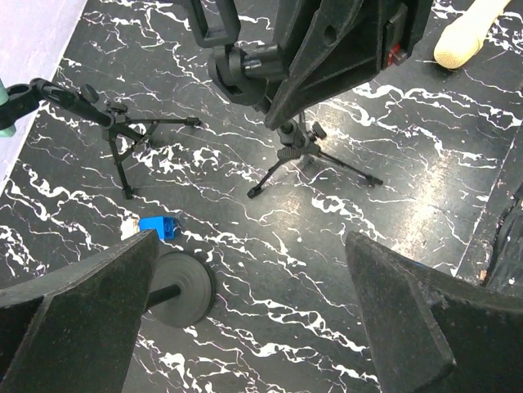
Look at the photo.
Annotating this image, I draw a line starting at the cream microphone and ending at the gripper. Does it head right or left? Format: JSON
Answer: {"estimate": "left"}
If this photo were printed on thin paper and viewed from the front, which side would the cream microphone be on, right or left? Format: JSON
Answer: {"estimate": "right"}
